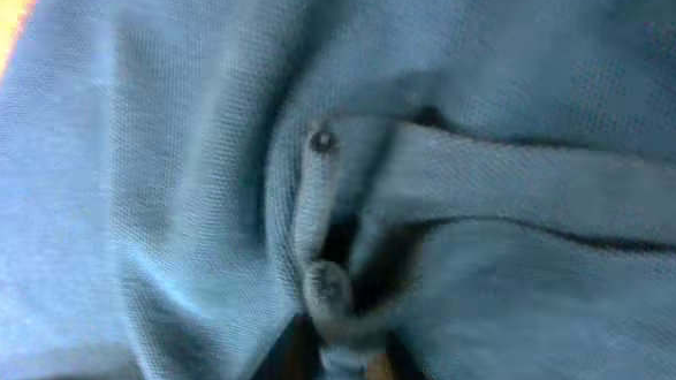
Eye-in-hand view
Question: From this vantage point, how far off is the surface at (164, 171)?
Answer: It's roughly 13.2 centimetres from the lens.

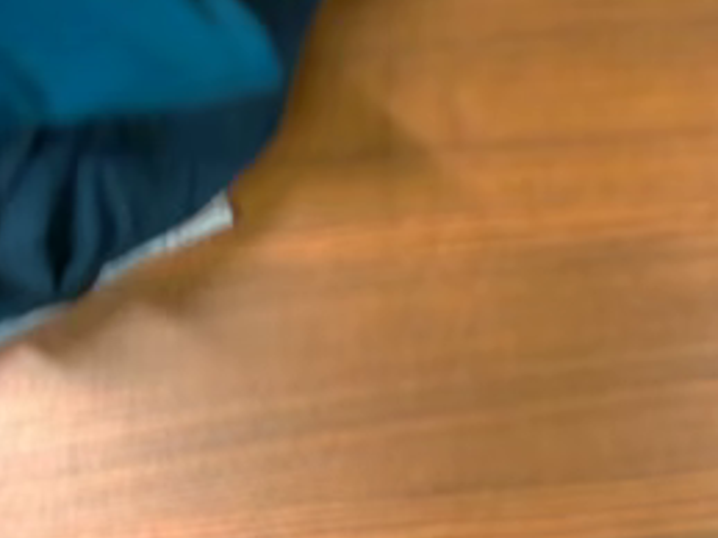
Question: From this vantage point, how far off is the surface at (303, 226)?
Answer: It's roughly 46.1 centimetres from the lens.

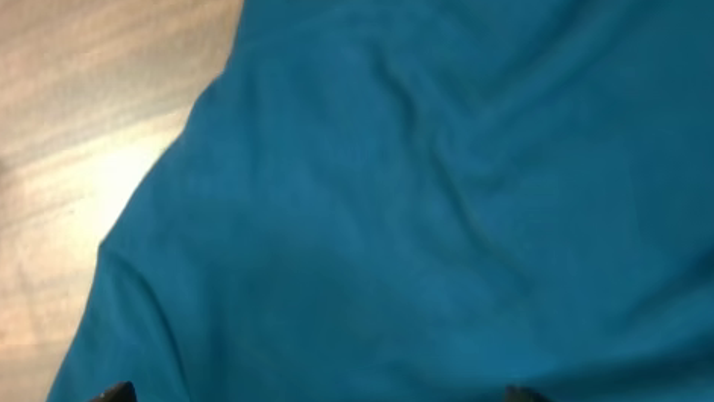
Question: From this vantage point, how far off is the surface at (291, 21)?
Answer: It's roughly 32.2 centimetres from the lens.

